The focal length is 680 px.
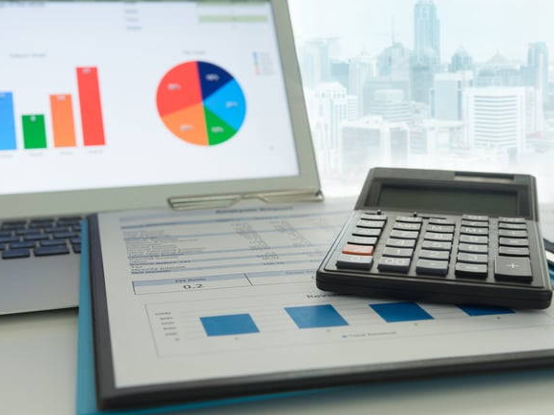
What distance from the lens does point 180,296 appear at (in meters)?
0.45

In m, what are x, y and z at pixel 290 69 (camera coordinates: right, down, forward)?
(0.02, -0.16, 0.79)

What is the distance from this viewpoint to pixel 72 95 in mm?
727

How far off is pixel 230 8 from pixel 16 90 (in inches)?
10.3

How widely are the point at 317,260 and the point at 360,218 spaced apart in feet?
0.16

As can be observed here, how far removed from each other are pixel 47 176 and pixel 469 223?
44 centimetres

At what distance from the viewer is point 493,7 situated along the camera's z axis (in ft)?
2.79

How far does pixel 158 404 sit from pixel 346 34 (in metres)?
0.66

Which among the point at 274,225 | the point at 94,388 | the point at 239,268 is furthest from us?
the point at 274,225

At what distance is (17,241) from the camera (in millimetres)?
632

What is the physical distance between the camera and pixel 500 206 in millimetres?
557

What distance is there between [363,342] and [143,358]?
0.12 metres

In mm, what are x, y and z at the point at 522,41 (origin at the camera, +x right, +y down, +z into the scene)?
(300, -204, 840)

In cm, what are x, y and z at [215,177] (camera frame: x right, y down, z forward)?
(-7, -3, 75)

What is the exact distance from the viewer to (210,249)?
1.84 ft

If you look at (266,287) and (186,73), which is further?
(186,73)

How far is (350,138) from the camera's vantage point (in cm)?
90

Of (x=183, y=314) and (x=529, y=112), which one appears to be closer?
(x=183, y=314)

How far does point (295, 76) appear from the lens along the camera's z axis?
79cm

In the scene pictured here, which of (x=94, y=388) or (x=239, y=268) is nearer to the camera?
(x=94, y=388)

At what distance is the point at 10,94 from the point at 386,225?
43 centimetres

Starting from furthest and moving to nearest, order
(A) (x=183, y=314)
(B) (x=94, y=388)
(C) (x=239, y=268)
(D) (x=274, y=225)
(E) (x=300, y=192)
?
(E) (x=300, y=192) > (D) (x=274, y=225) > (C) (x=239, y=268) > (A) (x=183, y=314) > (B) (x=94, y=388)

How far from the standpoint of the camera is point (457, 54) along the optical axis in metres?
0.86
